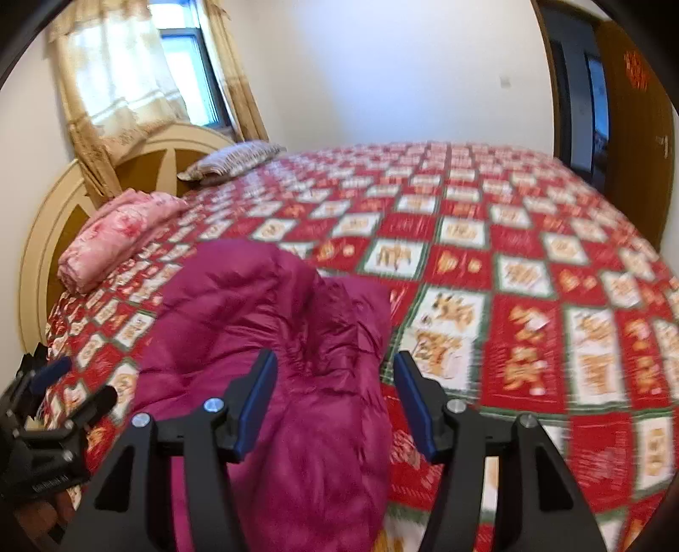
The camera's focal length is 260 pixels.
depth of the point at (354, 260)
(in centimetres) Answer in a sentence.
In this image, the depth of the point at (354, 260) is roughly 36.8 cm.
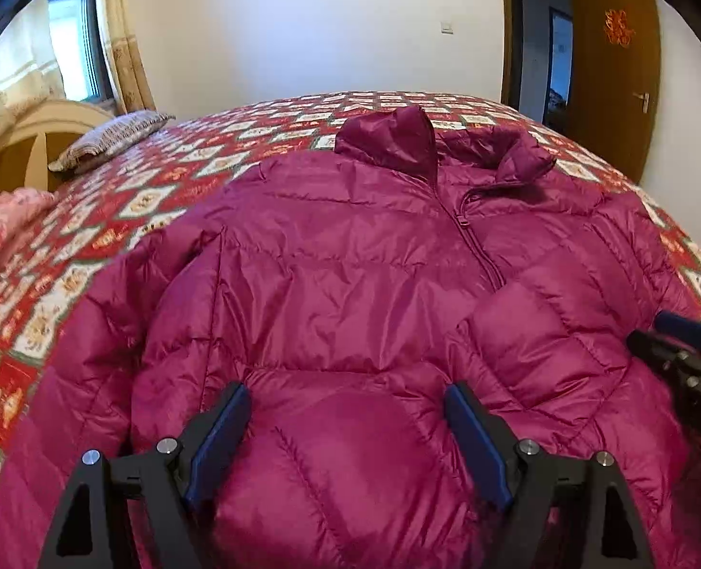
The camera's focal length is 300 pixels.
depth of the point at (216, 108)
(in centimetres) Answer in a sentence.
In this image, the depth of the point at (216, 108) is roughly 174.0 cm.
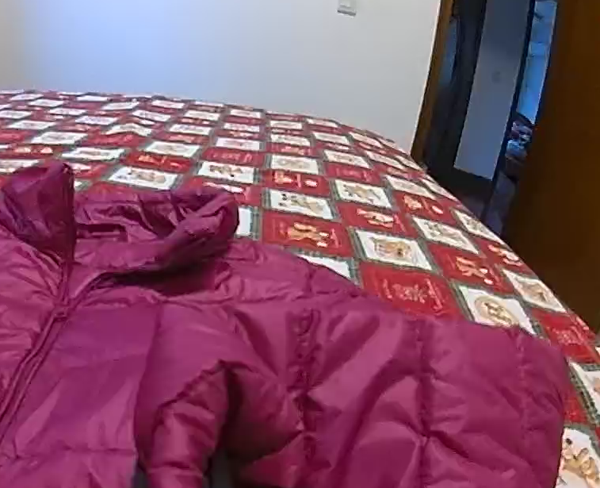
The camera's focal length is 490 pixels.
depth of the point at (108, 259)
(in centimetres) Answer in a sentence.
In this image, the depth of the point at (108, 259) is roughly 34.4 cm.
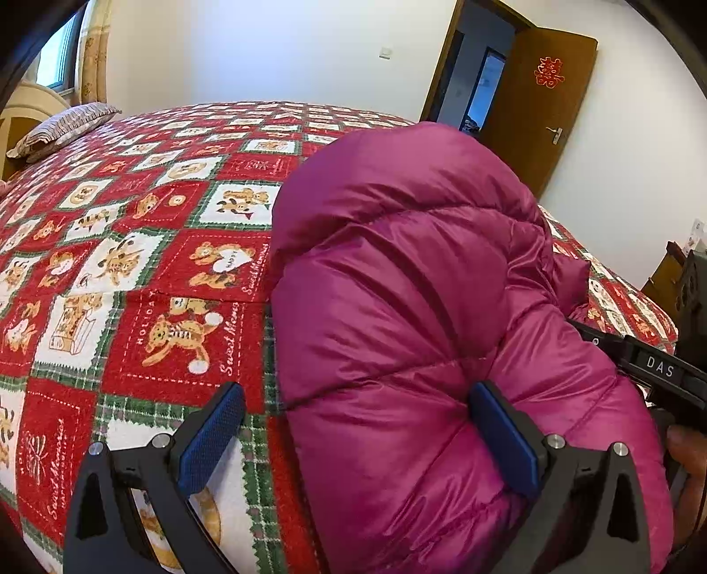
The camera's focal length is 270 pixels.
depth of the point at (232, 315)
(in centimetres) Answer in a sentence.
In this image, the depth of the point at (232, 315) is roughly 14.5 cm.
